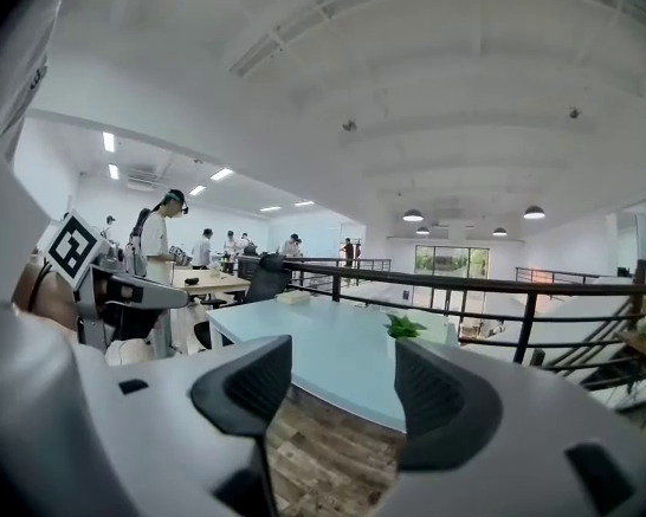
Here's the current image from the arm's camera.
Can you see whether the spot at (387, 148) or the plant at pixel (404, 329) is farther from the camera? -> spot at (387, 148)
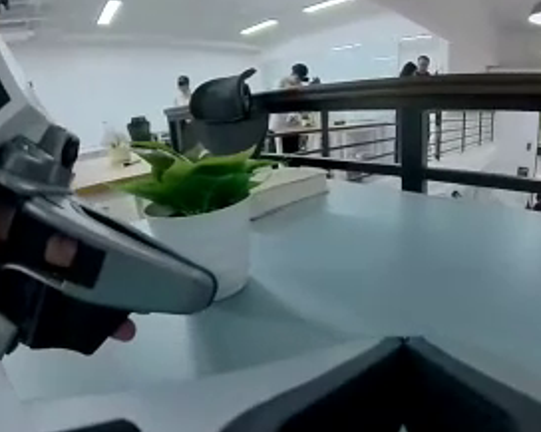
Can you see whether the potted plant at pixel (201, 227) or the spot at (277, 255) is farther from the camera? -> spot at (277, 255)
